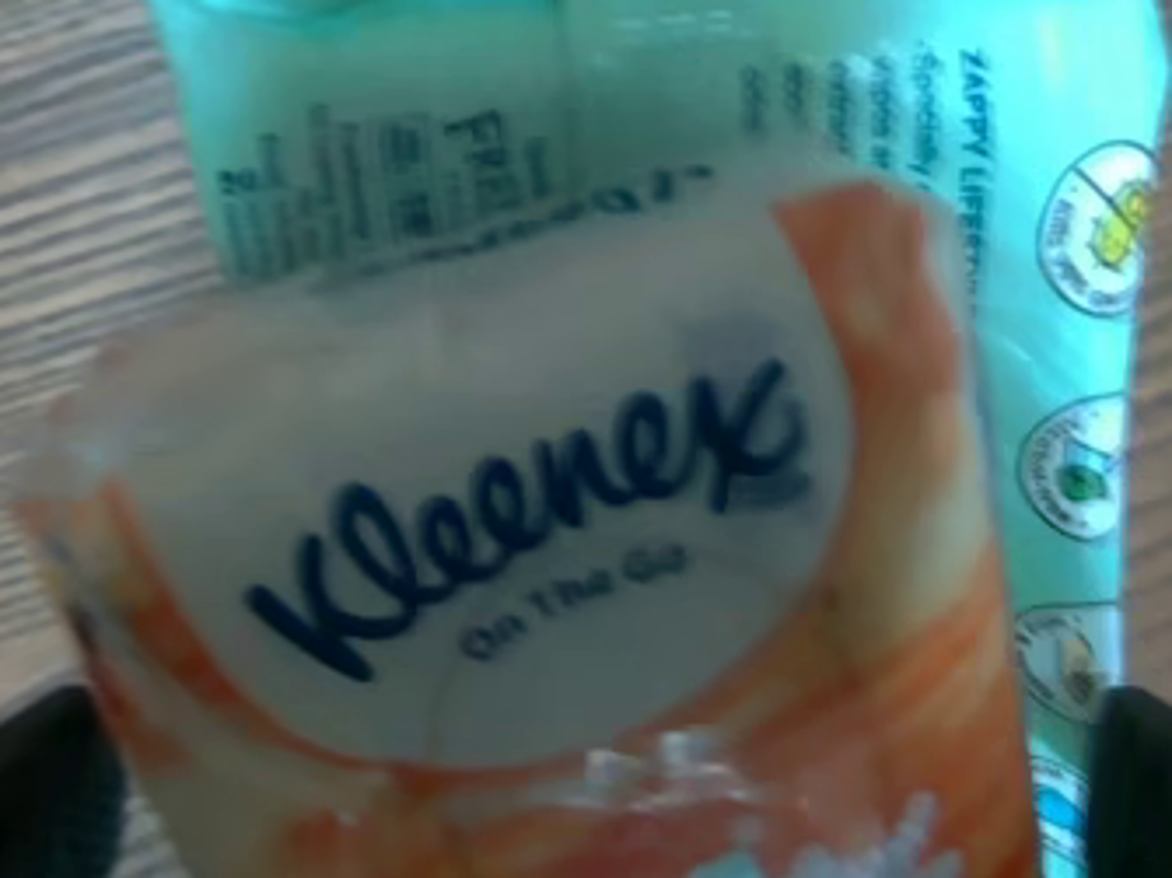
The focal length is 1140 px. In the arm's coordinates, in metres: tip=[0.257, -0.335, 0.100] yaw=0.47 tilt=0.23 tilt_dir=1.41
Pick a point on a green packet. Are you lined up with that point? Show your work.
Green packet: pixel (449, 68)
Going straight down, the gripper lands at: (576, 751)
Gap right in the picture ≈ -0.010 m
Gap up in the picture ≈ 0.056 m
Picture right, in the arm's axes = (cos(yaw), sin(yaw)) = (cos(0.47), sin(0.47)) = (0.892, 0.453)
Picture up, in the arm's axes = (-sin(yaw), cos(yaw)) = (-0.453, 0.892)
Move = gap right × picture right + gap up × picture up = -0.010 × (0.892, 0.453) + 0.056 × (-0.453, 0.892) = (-0.034, 0.045) m
Goal = tip + move = (0.257, -0.335) + (-0.034, 0.045) = (0.223, -0.290) m
Distance to move = √((-0.034)² + 0.045²) = 0.056 m
Lined up (within 0.02 m)? 0.056 ≥ 0.02, so no
